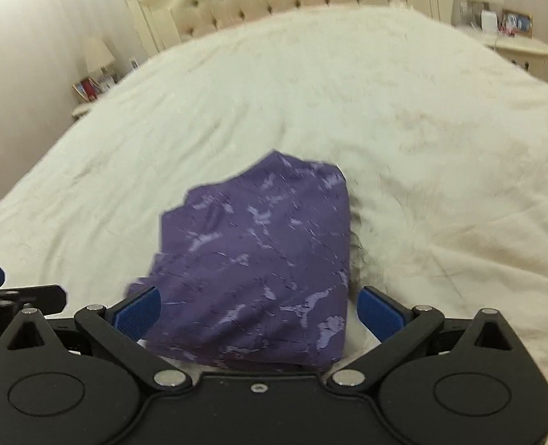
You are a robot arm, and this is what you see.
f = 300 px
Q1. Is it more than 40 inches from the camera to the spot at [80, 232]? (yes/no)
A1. no

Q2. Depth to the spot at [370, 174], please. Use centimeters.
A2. The camera is 39.6 centimeters from the spot at [370, 174].

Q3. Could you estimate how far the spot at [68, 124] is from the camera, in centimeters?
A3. 149.9 centimeters, roughly.

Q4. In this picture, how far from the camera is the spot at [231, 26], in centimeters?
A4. I'd say 134.6 centimeters.

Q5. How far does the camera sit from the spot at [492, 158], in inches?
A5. Depth: 11.5 inches.

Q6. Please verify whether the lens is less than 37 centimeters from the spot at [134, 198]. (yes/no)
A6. no

